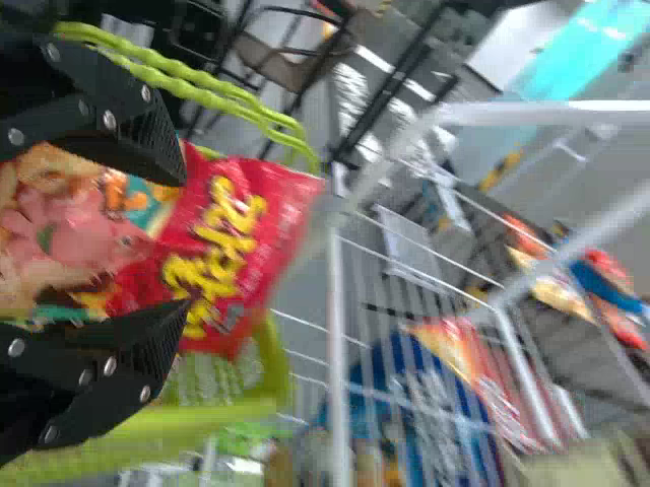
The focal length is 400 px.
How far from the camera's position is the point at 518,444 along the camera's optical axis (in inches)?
14.18

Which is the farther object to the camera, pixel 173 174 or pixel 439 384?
pixel 439 384

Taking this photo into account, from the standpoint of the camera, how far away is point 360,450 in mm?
404

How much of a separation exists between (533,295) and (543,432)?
0.715m

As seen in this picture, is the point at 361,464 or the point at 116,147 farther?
the point at 361,464

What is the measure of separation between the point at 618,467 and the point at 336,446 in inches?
7.55

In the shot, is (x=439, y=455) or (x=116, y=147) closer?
(x=116, y=147)

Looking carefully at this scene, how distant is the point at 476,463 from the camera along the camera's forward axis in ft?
1.181

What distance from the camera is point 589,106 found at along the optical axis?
13.25 inches

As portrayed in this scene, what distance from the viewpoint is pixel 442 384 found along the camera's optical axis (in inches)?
15.97

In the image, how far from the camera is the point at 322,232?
1.364 feet

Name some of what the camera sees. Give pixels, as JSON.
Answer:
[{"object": "red bag", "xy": [229, 245]}]

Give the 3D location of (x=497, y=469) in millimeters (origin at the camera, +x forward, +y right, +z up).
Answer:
(350, 148, -202)

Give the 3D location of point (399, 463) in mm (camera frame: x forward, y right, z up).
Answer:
(380, 67, -213)

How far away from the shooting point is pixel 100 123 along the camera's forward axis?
11.1 cm

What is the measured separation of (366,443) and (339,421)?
0.522 feet

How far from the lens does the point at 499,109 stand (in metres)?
0.335

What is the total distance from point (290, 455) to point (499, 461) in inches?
9.11
